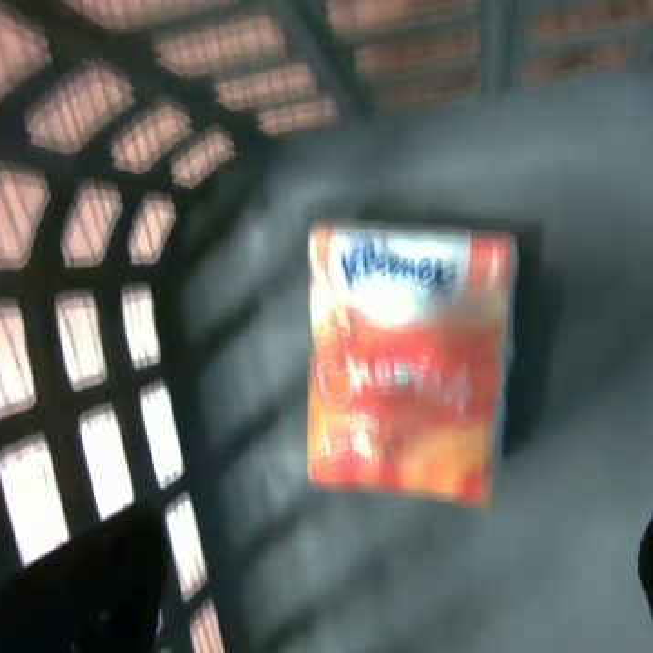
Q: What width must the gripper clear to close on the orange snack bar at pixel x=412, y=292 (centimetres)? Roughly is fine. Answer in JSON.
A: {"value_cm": 5}
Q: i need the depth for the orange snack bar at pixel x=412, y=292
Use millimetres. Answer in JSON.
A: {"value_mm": 151}
